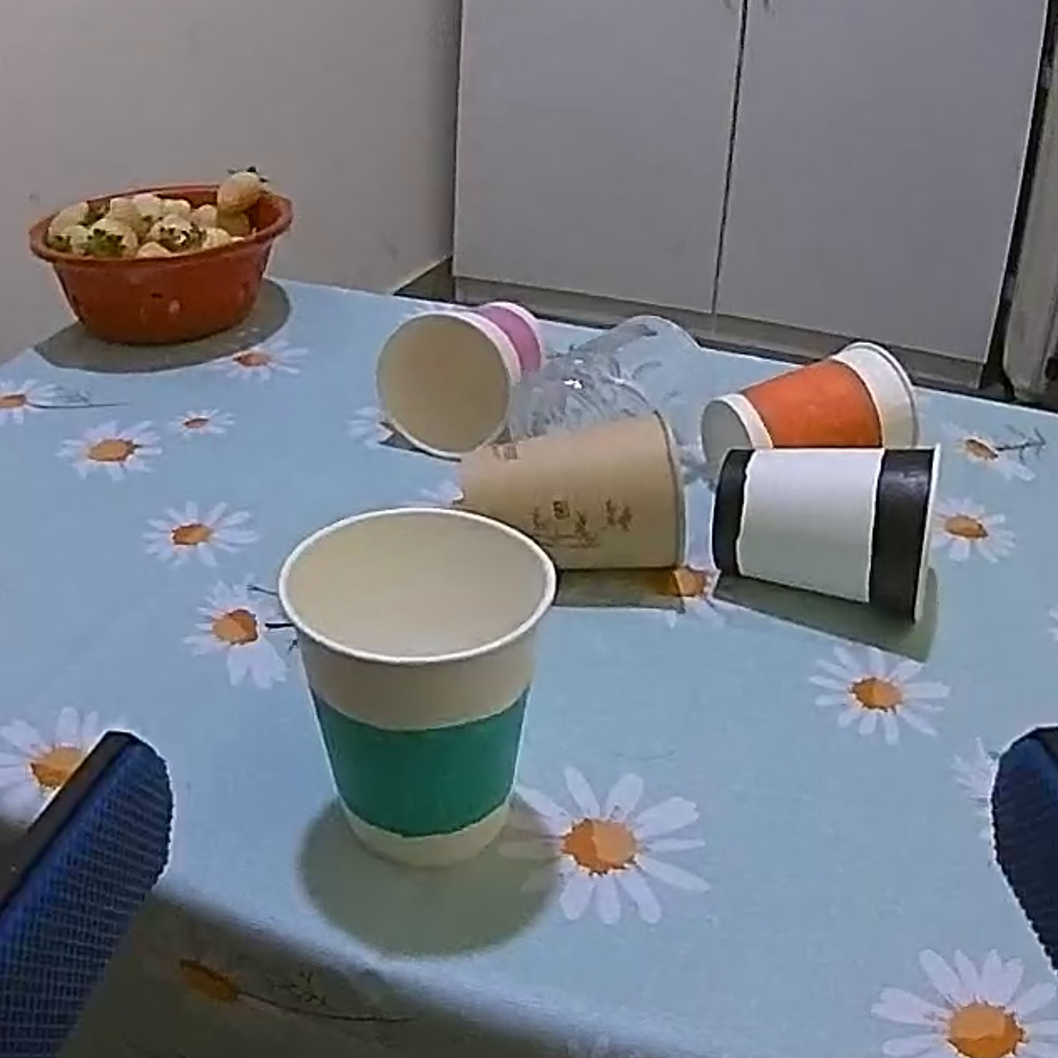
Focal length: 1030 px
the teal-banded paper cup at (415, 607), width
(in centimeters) 6.1 centimeters.
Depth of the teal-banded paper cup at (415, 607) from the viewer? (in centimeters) 30.6 centimeters.
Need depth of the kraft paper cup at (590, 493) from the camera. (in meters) 0.411 meters.
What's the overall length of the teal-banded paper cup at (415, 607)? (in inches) 4.1 inches.
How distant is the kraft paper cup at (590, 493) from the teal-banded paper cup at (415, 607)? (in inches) 4.8 inches.
